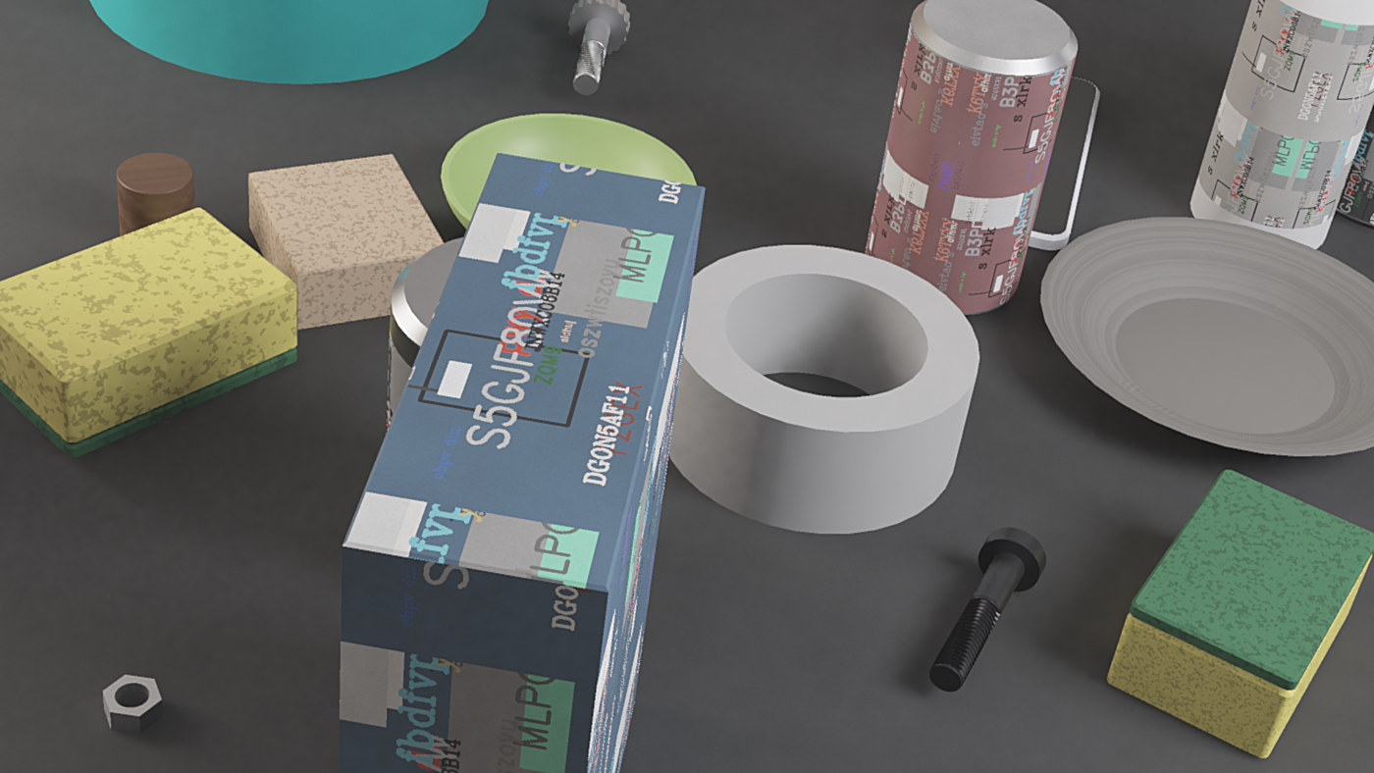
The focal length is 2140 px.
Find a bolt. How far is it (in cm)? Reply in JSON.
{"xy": [1003, 576], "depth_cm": 74.3}
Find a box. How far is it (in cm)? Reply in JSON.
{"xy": [522, 486], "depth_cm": 47.3}
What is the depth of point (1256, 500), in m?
0.756
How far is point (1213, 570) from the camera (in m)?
0.724
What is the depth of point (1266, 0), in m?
0.903
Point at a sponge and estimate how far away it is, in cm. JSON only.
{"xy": [141, 330], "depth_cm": 76.5}
